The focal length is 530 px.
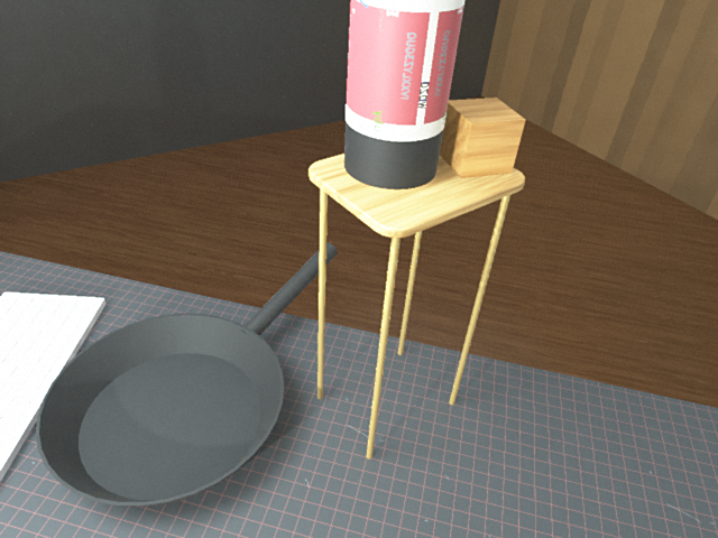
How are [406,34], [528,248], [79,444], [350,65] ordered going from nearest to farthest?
[406,34], [350,65], [79,444], [528,248]

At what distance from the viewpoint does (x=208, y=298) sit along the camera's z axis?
73.2 centimetres

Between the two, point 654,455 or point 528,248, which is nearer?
point 654,455

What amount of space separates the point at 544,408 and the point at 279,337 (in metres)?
0.331

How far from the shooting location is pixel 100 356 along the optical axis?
60.0 cm

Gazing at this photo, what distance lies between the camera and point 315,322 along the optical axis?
70.8 centimetres

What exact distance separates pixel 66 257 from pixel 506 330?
176.6 centimetres

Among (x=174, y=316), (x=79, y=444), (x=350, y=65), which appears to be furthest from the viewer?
(x=174, y=316)

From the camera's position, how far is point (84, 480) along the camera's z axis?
19.72 inches

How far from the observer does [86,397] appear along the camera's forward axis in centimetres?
58.0

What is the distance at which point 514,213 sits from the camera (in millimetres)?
2633

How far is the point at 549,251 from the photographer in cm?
239.4

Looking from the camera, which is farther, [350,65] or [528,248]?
[528,248]

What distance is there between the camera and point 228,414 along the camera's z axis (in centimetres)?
58.2

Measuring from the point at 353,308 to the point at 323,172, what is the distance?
161.7 cm

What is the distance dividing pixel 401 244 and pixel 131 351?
181.4cm

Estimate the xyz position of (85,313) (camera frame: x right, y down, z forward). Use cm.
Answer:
(-34.6, 5.6, 67.5)

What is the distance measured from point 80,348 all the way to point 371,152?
0.469 meters

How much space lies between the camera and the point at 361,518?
504 mm

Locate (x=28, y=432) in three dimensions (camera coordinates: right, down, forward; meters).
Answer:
(-0.341, 0.169, 0.551)

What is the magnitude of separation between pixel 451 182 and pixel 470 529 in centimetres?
32.6

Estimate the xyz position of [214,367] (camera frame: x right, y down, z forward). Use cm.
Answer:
(-17.1, 11.6, 63.3)
